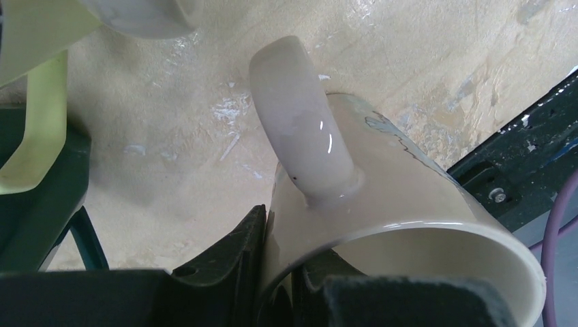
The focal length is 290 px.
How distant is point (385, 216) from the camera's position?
0.075m

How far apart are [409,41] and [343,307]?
0.623 ft

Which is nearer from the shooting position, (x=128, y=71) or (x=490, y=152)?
(x=128, y=71)

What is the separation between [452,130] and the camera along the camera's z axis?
0.745ft

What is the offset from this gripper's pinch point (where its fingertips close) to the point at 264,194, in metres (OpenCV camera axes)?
(-0.016, -0.001, 0.092)

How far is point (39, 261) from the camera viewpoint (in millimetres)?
129

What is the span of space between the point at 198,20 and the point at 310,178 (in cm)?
12.5

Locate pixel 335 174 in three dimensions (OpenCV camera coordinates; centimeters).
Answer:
(1.1, 0.2, 8.1)

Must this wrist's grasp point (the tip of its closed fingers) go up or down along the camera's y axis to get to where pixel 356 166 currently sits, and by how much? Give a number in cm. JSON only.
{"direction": "up", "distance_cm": 2.4}

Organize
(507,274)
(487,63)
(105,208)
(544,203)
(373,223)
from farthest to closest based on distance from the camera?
(544,203) → (105,208) → (487,63) → (507,274) → (373,223)

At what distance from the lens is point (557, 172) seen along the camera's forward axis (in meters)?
0.259

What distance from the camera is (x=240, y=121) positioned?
20.0cm

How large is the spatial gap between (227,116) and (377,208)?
14.4 centimetres

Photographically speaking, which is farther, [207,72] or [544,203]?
[544,203]

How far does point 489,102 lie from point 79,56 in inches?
10.75

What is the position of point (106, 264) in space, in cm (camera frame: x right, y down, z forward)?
(-12.0, 6.3, 18.6)

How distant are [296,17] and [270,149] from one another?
9.0 cm

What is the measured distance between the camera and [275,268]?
8.3cm

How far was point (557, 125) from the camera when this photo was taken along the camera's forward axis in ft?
0.761

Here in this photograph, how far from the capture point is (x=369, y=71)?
0.191 m

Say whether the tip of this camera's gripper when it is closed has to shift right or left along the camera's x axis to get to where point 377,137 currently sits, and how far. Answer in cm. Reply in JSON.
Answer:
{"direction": "right", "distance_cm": 4.1}

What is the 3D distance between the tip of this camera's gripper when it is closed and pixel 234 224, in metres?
0.121

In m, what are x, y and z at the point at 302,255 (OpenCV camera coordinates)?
(0.002, 0.024, 0.078)

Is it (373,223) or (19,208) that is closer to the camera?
(373,223)

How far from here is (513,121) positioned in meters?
0.228

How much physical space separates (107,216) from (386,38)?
9.65 inches

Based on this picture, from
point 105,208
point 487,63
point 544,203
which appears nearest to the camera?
point 487,63
